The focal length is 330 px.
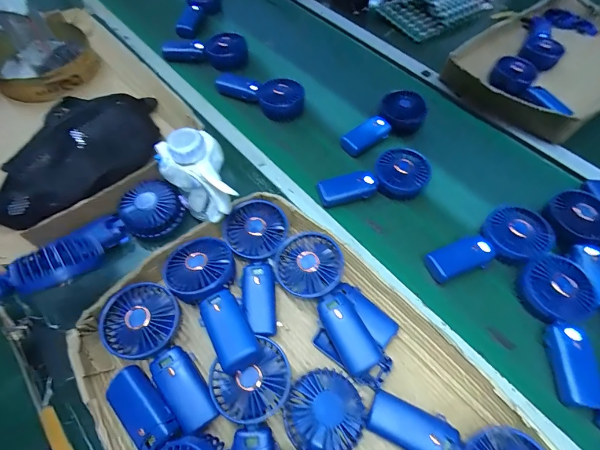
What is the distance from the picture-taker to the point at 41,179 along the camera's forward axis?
1.592ft

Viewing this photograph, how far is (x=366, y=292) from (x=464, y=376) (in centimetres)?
14.6

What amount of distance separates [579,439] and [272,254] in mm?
424

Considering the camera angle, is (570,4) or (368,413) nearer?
(368,413)

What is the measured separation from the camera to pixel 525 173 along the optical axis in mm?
589

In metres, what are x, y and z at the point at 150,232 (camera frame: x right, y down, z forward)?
(-0.215, 0.010, 0.478)

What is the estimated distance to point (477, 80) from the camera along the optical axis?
663 millimetres

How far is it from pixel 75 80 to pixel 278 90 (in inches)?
14.46

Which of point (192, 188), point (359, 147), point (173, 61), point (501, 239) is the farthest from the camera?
point (173, 61)

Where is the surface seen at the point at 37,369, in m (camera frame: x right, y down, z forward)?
(-0.318, 0.175, 0.403)

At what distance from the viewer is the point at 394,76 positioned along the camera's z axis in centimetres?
94.9

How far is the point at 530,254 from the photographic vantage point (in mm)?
476

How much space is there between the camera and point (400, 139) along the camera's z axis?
649mm

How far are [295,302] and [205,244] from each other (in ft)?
0.471

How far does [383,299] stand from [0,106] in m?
0.740

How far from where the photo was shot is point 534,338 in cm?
44.7

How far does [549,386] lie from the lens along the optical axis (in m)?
0.420

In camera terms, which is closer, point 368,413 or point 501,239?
point 368,413

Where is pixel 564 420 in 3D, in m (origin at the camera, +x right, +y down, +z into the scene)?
(0.319, 0.235, 0.402)

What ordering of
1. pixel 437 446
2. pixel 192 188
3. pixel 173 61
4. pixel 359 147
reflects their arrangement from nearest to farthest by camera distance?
pixel 437 446 < pixel 192 188 < pixel 359 147 < pixel 173 61

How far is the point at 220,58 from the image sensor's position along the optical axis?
2.224 feet

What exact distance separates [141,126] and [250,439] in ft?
1.554

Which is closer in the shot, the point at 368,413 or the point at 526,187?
the point at 368,413
